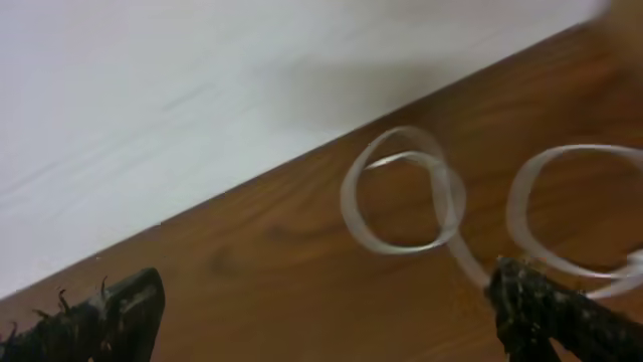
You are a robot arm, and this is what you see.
Q1. Estimate how far from the lens the surface at (72,58) is.
A1. About 19.5 centimetres.

Q2. What's the range from the camera to the surface at (551,295)?
A2. About 7.3 centimetres.

Q3. How far is the surface at (72,58) away from the surface at (551,295)?
A3. About 25.5 centimetres.

